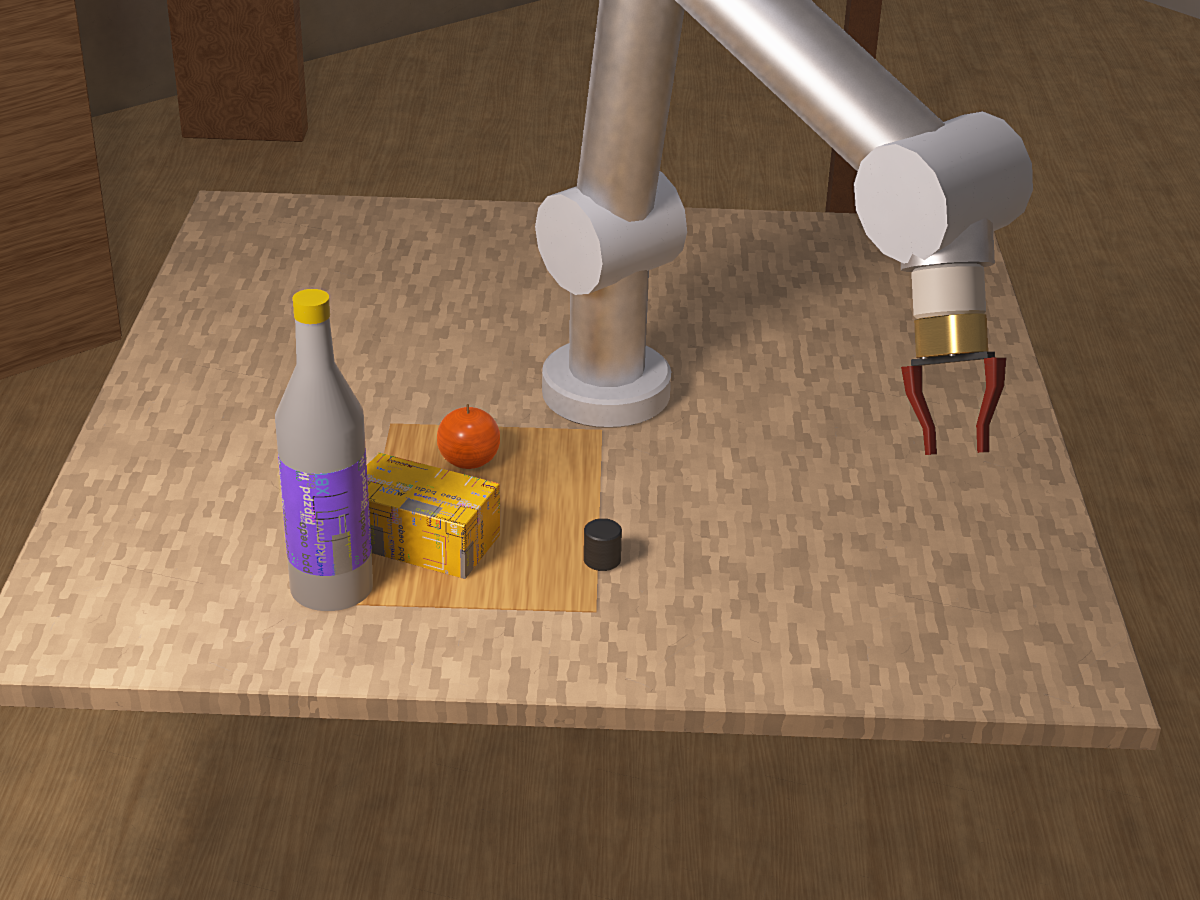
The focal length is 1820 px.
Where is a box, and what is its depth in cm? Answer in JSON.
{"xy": [431, 515], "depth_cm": 166.4}
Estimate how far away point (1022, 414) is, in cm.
195.3
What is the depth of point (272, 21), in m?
4.027
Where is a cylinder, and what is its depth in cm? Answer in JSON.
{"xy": [602, 544], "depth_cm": 168.3}
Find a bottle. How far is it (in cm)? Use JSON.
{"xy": [323, 470], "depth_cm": 155.8}
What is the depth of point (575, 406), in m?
1.901
